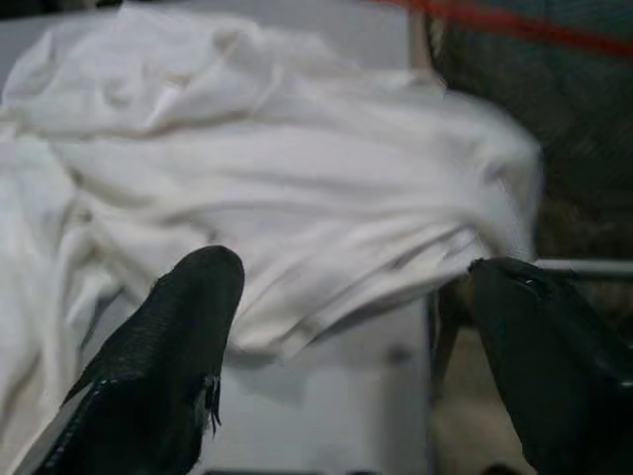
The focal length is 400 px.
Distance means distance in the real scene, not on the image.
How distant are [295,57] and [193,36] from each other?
0.212 ft

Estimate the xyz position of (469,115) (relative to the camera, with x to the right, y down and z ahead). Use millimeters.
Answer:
(86, -70, 218)

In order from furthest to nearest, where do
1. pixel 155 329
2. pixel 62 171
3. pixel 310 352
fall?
pixel 62 171 → pixel 310 352 → pixel 155 329

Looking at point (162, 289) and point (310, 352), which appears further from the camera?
point (310, 352)

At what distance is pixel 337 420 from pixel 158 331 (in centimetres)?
9.5

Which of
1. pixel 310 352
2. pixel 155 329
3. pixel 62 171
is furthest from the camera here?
pixel 62 171

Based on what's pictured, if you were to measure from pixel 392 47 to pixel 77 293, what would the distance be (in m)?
0.283

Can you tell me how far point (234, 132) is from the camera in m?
0.187

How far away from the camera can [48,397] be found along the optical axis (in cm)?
14.6

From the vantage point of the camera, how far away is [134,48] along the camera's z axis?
0.744 feet

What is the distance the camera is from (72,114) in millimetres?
202

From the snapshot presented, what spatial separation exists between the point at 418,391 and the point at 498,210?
108 millimetres

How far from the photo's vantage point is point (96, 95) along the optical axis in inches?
8.13

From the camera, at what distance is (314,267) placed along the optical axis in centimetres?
15.9

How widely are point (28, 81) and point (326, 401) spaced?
0.802ft

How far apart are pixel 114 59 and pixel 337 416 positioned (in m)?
0.225

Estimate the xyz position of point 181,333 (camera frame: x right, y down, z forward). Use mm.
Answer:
(-22, 16, 65)

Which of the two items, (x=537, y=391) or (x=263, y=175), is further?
(x=263, y=175)

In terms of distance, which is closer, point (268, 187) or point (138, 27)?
point (268, 187)

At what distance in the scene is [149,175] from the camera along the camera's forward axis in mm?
175

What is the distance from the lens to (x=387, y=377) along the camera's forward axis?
146 millimetres

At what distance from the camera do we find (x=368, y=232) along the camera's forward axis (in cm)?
17.1

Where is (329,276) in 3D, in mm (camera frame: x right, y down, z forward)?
(6, 15, 157)
